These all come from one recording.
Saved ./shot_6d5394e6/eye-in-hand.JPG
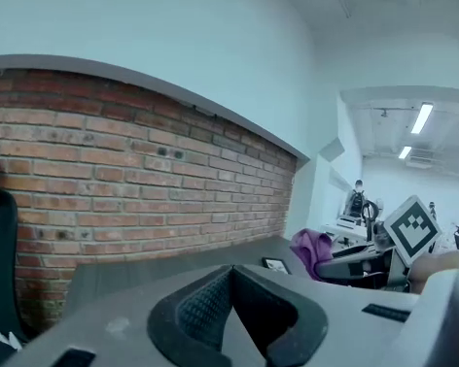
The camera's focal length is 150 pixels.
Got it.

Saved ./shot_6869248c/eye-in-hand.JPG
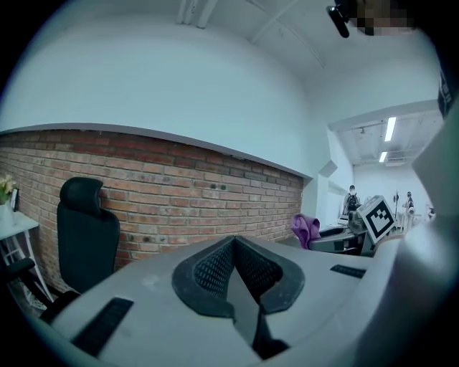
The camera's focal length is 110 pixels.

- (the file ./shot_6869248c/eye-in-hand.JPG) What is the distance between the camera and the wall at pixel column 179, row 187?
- 0.594m
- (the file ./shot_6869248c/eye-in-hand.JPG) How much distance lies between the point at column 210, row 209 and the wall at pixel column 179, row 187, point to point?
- 0.233m
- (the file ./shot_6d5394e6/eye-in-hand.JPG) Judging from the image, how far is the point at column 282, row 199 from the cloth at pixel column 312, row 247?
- 1.033m
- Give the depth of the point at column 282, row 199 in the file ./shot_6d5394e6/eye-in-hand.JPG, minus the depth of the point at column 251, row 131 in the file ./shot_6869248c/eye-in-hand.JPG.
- 0.512m
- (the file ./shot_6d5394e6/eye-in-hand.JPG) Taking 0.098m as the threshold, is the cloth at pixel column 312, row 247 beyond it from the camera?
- yes
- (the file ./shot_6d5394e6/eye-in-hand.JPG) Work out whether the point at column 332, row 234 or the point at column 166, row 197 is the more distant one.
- the point at column 332, row 234
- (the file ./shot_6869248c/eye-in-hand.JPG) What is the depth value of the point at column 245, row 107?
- 0.664m
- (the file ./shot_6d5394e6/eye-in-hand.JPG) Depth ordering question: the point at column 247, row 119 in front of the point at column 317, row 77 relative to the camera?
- yes
